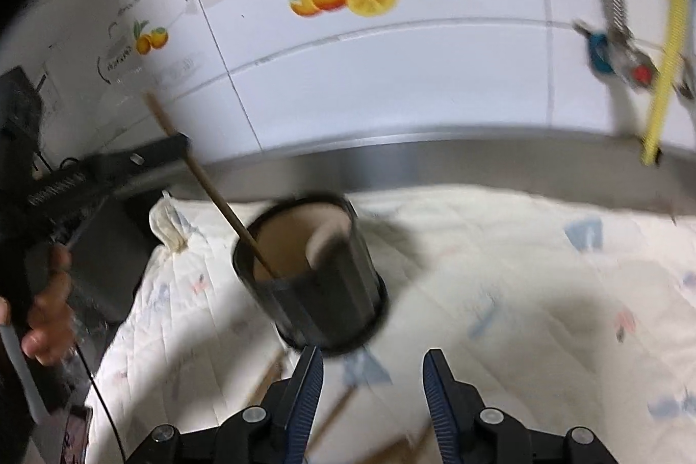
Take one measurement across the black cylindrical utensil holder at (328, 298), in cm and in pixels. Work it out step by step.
True size ≈ 14.3 cm
Edge pixels: (279, 202), (340, 353)
Size in the image = sqrt((340 - 279)^2 + (353 - 202)^2) = 163 px
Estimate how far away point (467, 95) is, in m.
0.253
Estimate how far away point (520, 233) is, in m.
0.287
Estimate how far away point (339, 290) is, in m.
0.217
